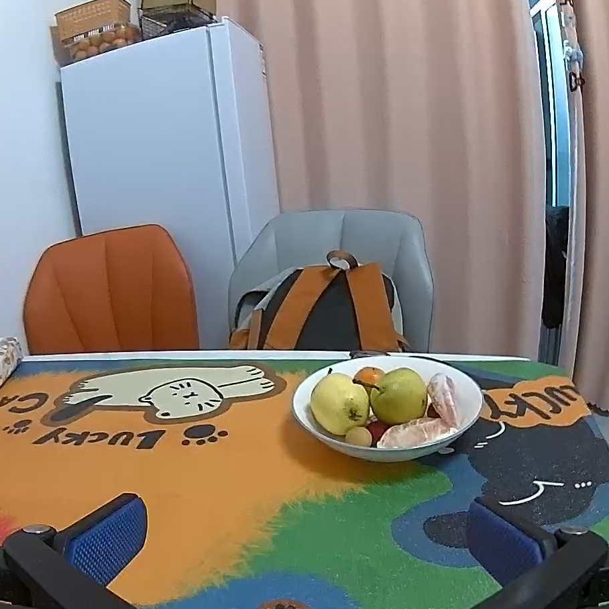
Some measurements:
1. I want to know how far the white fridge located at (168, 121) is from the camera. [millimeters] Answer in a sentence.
In camera coordinates, the white fridge located at (168, 121) has a depth of 1199 mm.
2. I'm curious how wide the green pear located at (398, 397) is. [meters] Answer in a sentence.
The width across the green pear located at (398, 397) works out to 0.058 m.
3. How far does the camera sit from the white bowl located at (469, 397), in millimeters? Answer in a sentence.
From where the picture was taken, the white bowl located at (469, 397) is about 524 mm away.
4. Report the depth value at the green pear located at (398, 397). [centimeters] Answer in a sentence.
From the lens, the green pear located at (398, 397) is about 48.7 cm away.
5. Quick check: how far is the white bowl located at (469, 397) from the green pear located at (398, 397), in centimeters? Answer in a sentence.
The green pear located at (398, 397) lies at a distance from the white bowl located at (469, 397) of about 9.5 cm.
